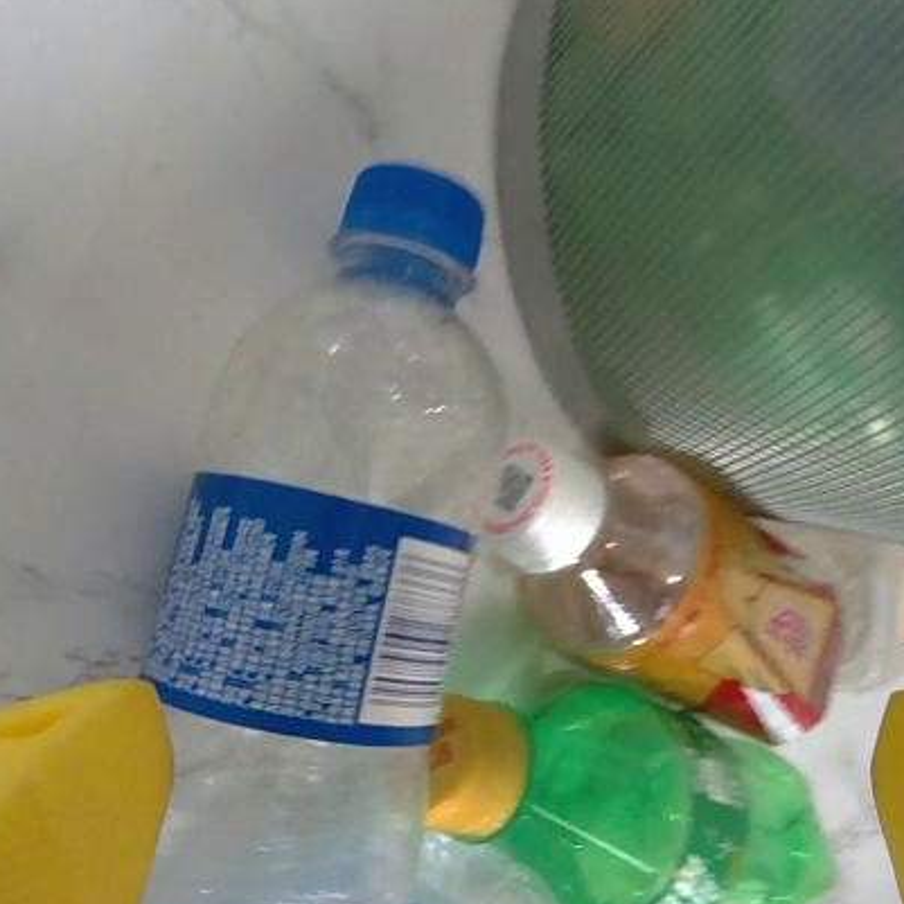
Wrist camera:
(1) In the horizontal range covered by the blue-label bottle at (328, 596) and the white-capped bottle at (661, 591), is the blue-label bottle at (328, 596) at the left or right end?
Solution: left
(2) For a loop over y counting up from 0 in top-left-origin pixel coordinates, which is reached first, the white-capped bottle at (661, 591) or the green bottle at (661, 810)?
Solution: the white-capped bottle
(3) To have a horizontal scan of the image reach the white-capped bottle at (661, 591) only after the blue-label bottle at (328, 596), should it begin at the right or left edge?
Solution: left
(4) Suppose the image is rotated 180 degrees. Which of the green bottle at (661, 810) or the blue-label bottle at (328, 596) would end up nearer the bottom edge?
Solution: the blue-label bottle
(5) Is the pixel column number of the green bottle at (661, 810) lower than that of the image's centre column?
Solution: no
